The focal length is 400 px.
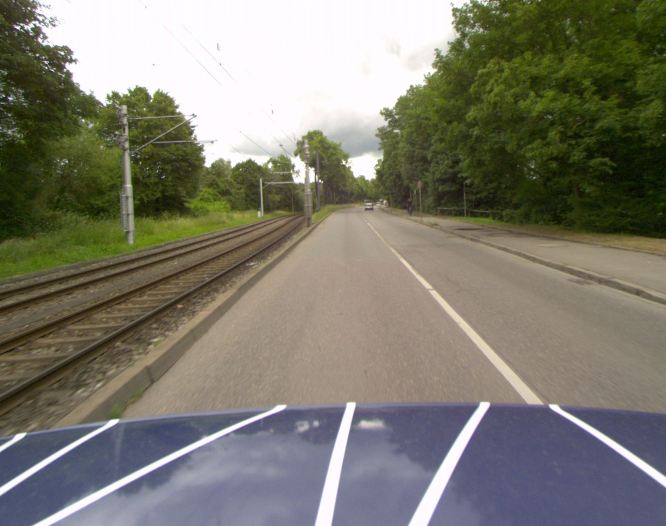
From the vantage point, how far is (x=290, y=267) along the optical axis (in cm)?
1065

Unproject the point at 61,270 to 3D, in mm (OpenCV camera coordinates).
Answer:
(-9095, 167, 14000)

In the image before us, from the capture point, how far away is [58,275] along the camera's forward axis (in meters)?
13.1

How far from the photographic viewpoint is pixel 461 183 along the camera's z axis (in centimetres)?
3325

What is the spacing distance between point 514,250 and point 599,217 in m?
3.76

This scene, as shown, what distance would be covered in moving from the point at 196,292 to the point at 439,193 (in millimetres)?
30140

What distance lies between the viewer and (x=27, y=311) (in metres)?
8.49

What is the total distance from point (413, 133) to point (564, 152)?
32.2 meters

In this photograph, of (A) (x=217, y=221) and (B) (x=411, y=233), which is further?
(A) (x=217, y=221)

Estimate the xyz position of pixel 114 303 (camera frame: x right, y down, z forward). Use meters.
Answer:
(-4.40, 0.77, 8.49)

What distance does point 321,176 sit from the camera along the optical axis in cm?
7409

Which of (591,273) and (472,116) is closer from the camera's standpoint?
(591,273)

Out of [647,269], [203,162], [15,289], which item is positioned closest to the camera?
[647,269]

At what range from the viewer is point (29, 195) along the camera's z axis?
64.7 ft

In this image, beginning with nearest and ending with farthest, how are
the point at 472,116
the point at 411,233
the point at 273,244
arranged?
the point at 472,116 → the point at 273,244 → the point at 411,233

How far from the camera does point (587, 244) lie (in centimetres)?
1252

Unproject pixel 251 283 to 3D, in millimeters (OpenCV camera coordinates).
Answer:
(-1545, 371, 7941)

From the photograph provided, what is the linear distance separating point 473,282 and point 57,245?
1637 centimetres

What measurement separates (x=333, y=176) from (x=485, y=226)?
1959 inches

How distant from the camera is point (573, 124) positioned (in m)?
11.8

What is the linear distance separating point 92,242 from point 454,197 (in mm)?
27765

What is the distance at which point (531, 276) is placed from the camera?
357 inches

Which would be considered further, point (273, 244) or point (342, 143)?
point (342, 143)
